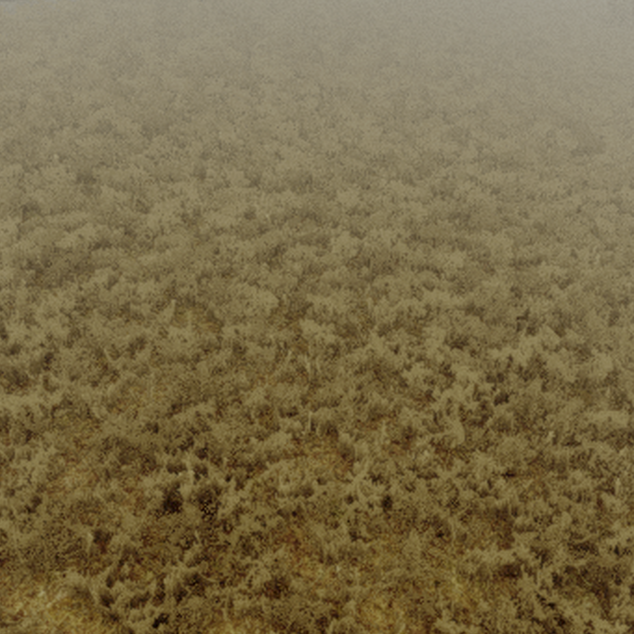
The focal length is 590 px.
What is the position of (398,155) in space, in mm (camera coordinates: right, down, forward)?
(1916, -3749, 13311)

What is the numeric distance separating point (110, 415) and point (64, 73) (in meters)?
13.9

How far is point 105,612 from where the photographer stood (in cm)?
607

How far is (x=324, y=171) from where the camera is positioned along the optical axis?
519 inches

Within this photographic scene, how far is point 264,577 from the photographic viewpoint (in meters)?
6.03

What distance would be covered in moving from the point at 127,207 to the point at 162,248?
1.57 meters

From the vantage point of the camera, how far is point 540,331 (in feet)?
30.2

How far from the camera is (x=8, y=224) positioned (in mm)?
10635

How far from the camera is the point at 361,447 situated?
7390 mm

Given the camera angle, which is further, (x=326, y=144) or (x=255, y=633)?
(x=326, y=144)

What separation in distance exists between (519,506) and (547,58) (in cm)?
2262

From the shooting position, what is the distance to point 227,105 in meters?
16.5

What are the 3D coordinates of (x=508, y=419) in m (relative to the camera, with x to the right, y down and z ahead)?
(2.59, 1.36, 7.80)

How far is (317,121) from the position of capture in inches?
629

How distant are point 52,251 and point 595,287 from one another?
9175mm

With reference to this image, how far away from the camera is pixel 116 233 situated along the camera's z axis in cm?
1100

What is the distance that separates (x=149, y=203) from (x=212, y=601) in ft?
25.5

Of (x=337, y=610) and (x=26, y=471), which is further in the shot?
(x=26, y=471)

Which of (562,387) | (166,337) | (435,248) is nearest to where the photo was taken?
(562,387)

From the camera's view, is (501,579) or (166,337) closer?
(501,579)

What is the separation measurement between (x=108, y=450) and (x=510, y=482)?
15.5 ft

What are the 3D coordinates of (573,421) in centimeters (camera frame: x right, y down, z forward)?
(344, 139, 763)

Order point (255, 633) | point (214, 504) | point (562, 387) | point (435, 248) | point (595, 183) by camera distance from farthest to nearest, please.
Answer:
1. point (595, 183)
2. point (435, 248)
3. point (562, 387)
4. point (214, 504)
5. point (255, 633)
